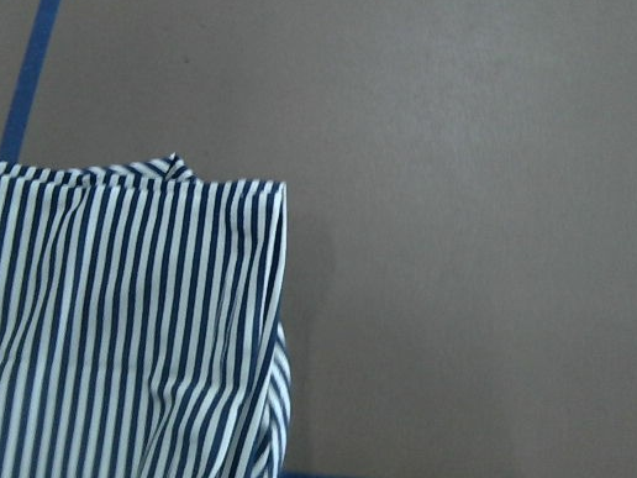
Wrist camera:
- Say how far pixel (507, 427) is from pixel (346, 240). Report lengths in millimeters. Digits only.
= 101
- Of pixel (374, 16) and pixel (208, 274), which lies nearer to the camera?
= pixel (208, 274)
- If I'm looking through this camera, how far away is pixel (346, 240)? Report lengths in millimeters. Digits only.
= 254
- From where this photo was taken, how far away is pixel (507, 427)? Report lengths in millimeters. Digits only.
= 235
- So how far away from us is pixel (305, 157) in this picture? Report lengths in millimeters. Digits only.
= 264
- Is pixel (420, 30) located more distant from the camera compared to pixel (19, 374)? True or false?
= true
- Compute the norm of the vector from pixel (305, 157) to pixel (374, 16). Report lengths in millimeters. Digits only.
= 85
